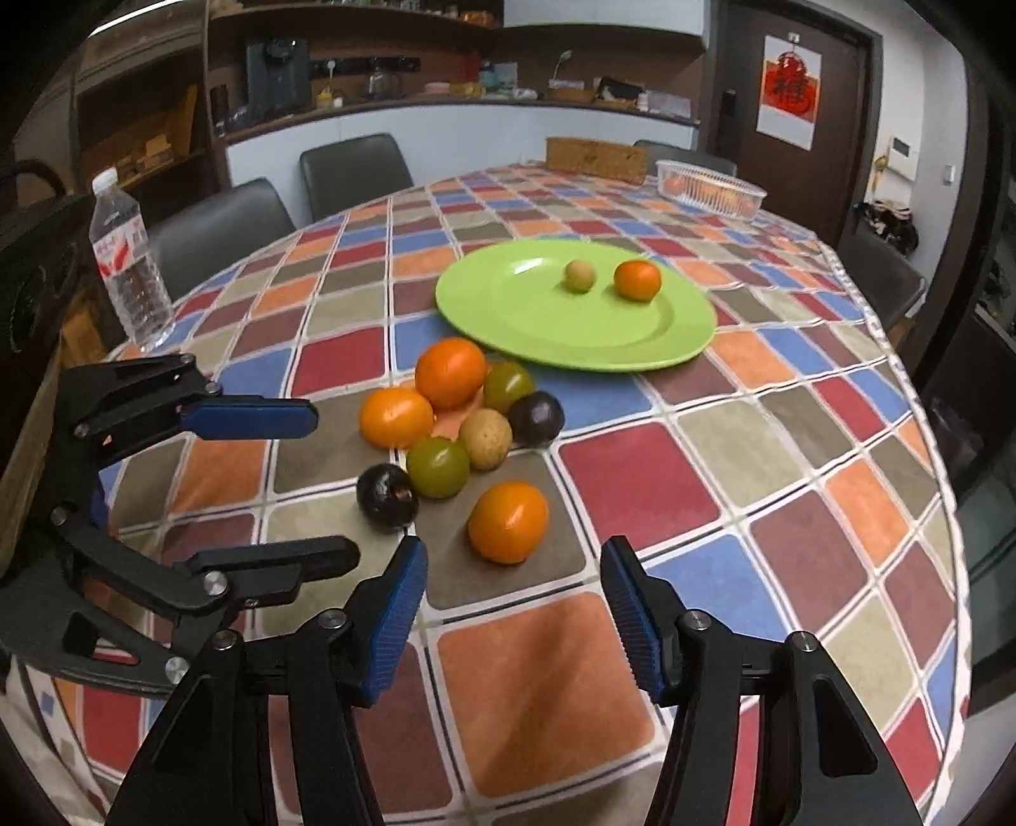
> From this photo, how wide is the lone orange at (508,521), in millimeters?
Approximately 29 mm.
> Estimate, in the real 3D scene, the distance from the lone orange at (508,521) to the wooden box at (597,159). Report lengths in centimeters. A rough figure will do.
My estimate is 97 cm.
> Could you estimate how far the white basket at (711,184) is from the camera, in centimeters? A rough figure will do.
Roughly 60 cm from the viewpoint.
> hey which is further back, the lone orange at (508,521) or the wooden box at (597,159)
I think the wooden box.
